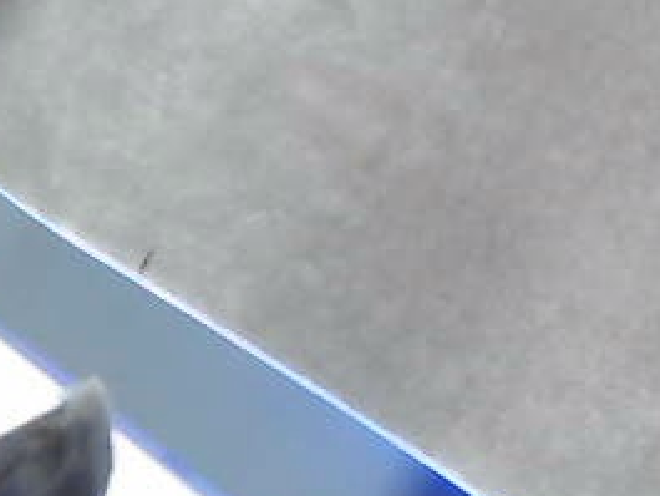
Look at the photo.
shallower of the point at [103, 123] and the point at [377, 302]	point at [377, 302]
shallower of the point at [312, 277] and the point at [56, 51]	point at [312, 277]
shallower of the point at [636, 133] and the point at [163, 220]	point at [636, 133]
depth to the point at [120, 267] (m)	0.47
distance from the point at [312, 277] to the point at [163, 220] (m)	0.08
Euclidean the point at [377, 302]–the point at [120, 267] (m)	0.12
